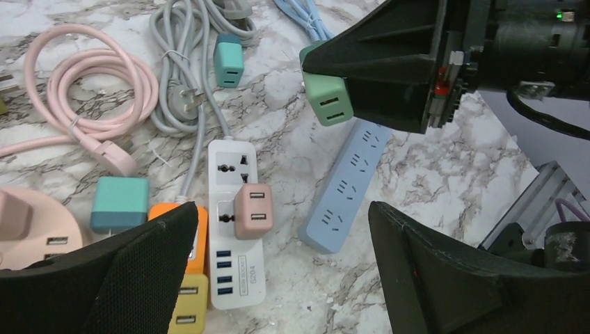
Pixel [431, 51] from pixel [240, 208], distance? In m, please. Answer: Roughly 0.178 m
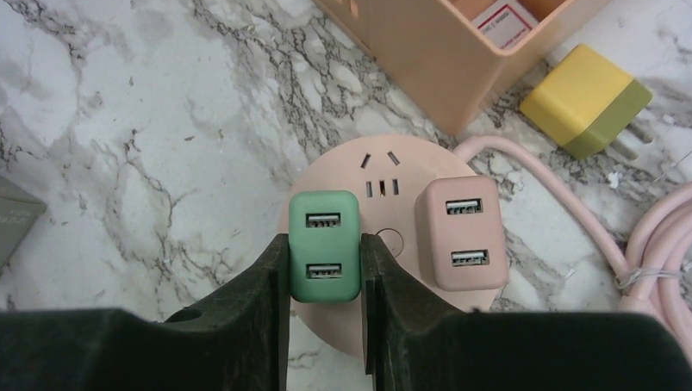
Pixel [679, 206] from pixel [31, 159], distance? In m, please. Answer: Roughly 0.363 m
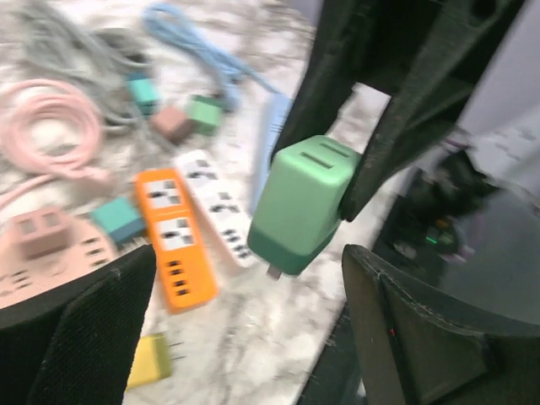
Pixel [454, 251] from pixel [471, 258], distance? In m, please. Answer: Roughly 0.043 m
